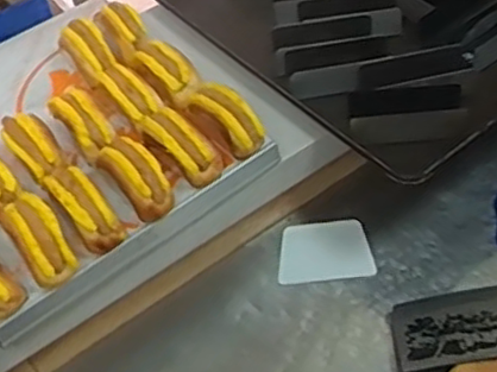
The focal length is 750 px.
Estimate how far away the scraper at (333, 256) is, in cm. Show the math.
Endpoints: (278, 264), (373, 254)
Real size ~ 13.2 cm
Size in the image = sqrt((373 - 278)**2 + (264 - 254)**2) = 96 px
Distance = focal length * real size / size in the image = 750 * 13.2 / 96 = 103.1 cm
